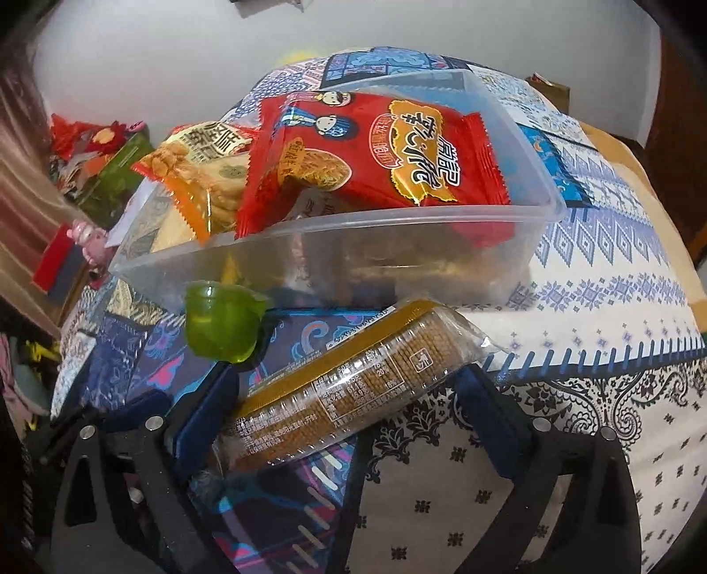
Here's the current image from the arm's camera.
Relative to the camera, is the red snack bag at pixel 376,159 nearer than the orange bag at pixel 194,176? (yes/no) Yes.
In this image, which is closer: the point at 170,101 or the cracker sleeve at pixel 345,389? The cracker sleeve at pixel 345,389.
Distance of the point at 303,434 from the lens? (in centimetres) 9.3 centimetres.
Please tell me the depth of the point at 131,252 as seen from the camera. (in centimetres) 15.5 centimetres.
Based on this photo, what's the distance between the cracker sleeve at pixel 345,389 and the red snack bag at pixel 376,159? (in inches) 3.4 inches.
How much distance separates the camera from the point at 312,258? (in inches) 4.3 inches.
